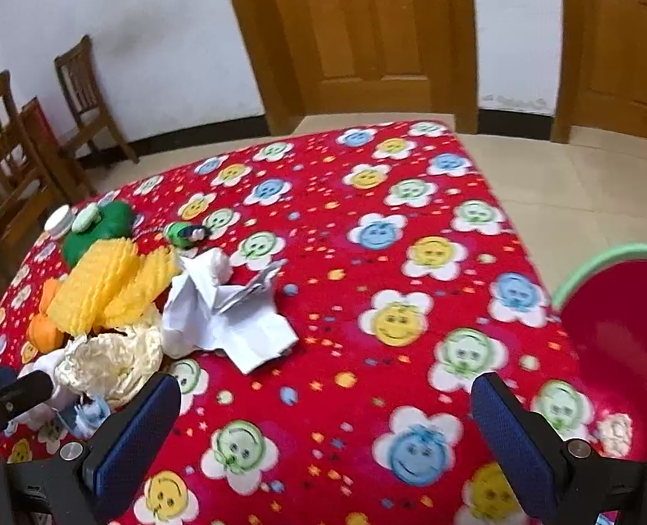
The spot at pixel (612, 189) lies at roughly nine hundred eighty-four millimetres from the camera.
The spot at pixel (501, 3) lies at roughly eight hundred eighty-six millimetres from the camera.
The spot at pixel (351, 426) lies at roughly one hundred forty-nine millimetres from the camera.
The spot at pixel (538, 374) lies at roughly one hundred forty-two millimetres from the camera.
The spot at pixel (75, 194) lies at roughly one thousand two hundred seventy-three millimetres from the camera.
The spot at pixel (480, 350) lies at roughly one hundred fifty-nine millimetres from the camera.
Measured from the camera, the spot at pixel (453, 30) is one thousand one hundred nineteen millimetres away.
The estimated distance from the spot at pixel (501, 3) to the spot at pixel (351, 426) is one thousand four hundred twenty-four millimetres.
